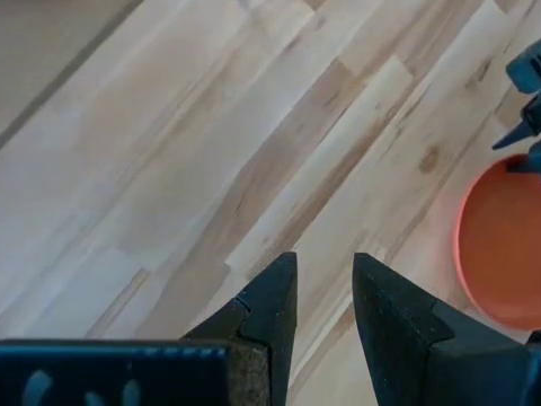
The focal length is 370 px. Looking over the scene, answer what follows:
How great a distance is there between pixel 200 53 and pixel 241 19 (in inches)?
2.08

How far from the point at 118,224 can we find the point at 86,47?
15.5 cm

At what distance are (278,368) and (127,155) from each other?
303mm

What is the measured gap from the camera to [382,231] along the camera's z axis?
387 millimetres

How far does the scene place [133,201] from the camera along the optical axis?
335 mm

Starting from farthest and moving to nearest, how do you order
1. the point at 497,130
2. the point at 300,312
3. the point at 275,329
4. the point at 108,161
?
the point at 497,130 > the point at 300,312 > the point at 108,161 > the point at 275,329

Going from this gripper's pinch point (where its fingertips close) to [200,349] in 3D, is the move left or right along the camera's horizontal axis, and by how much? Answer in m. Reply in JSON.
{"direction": "left", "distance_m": 0.025}

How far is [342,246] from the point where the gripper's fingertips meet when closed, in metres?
0.28

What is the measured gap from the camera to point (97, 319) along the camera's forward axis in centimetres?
33.1

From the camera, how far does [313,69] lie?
0.37m

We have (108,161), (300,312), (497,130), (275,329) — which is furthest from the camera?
(497,130)

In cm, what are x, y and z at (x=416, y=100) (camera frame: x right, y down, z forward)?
(16.1, -11.3, 39.2)

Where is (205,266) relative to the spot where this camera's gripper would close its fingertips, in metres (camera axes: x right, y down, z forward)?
(-0.078, 0.040, 0.241)

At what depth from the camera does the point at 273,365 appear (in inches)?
2.43

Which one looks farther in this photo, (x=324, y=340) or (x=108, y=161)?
(x=324, y=340)

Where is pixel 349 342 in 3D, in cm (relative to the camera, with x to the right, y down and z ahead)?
(8.5, 14.9, 38.2)

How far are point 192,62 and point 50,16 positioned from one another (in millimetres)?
118

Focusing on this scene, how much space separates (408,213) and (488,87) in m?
0.18

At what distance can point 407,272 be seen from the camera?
39.4cm

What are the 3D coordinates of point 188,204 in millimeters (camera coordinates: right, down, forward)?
(-75, 2, 345)

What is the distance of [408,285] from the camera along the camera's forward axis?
0.263 ft

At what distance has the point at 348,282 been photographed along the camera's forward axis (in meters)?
0.38

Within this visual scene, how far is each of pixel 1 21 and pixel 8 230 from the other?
170mm

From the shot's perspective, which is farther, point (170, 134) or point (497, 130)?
point (497, 130)

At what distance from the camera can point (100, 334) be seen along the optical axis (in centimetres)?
33.2

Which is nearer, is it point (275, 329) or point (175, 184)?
point (275, 329)

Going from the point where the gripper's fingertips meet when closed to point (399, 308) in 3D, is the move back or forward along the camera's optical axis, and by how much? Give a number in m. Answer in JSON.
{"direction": "back", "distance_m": 0.038}
